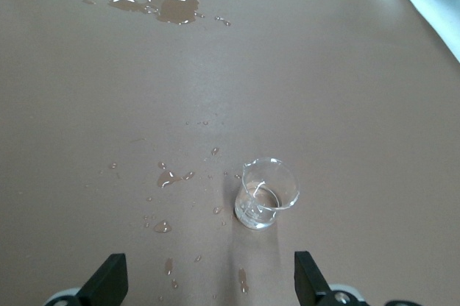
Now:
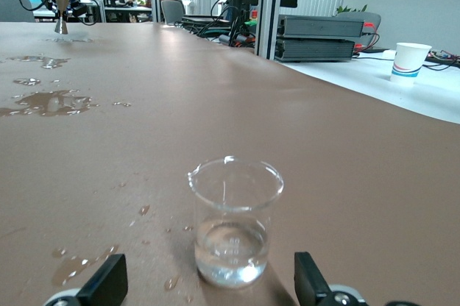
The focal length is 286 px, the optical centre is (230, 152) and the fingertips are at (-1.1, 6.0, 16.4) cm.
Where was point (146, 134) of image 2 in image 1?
[235, 70]
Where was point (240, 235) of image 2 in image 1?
[266, 197]
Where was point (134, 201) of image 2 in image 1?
[210, 140]
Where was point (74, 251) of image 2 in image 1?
[170, 166]
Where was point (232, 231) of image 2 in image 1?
[262, 193]
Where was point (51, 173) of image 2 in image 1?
[161, 93]
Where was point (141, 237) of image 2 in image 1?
[208, 171]
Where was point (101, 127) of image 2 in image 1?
[201, 50]
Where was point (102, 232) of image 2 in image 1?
[186, 159]
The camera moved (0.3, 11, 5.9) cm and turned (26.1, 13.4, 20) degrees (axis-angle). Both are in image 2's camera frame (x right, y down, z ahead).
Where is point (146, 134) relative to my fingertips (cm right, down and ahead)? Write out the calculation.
In image 1: (235, 70)
Lens distortion: small
With the camera's turn undone = (235, 70) rotated by (-26.1, -13.4, -20) degrees = (162, 216)
Shift in y = 216 − 134 = 82 px
Pixels from centre = 216 − 152 = 64 px
Depth = (focal length × move down − pixels from centre × move ahead) / shift = (286 × 11 − 64 × 5.9) / 82 = (3146 − 377.6) / 82 = 2768.4 / 82 = 33.8 cm
Right of the camera = (x − centre x) × depth / focal length = (146 − 230) × 33.8 / 286 = -9.9 cm
Down from the camera = (y − centre y) × depth / focal length = (134 − 152) × 33.8 / 286 = -2.1 cm
From the fingertips = (right, down, depth) − fingertips = (-9.9, -2.1, 33.8) − (-1.1, 6.0, 16.4) = (-8.8, -8.1, 17.4) cm
If I closed now, would that point be between the fingertips? no
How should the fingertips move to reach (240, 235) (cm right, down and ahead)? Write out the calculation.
In image 1: (266, 197)
Lens distortion: small
With the camera's turn undone = (266, 197) rotated by (-26.1, -13.4, -20) degrees = (241, 342)
Shift in y = 342 − 235 = 107 px
Pixels from centre = 342 − 152 = 190 px
Depth = (focal length × move down − pixels from centre × move ahead) / shift = (286 × 11 − 190 × 5.9) / 107 = (3146 − 1121) / 107 = 2025 / 107 = 18.9 cm
Right of the camera = (x − centre x) × depth / focal length = (240 − 230) × 18.9 / 286 = 0.7 cm
Down from the camera = (y − centre y) × depth / focal length = (235 − 152) × 18.9 / 286 = 5.5 cm
From the fingertips = (right, down, depth) − fingertips = (0.7, 5.5, 18.9) − (-1.1, 6.0, 16.4) = (1.8, -0.5, 2.5) cm
If I closed now, would that point be between the fingertips? no
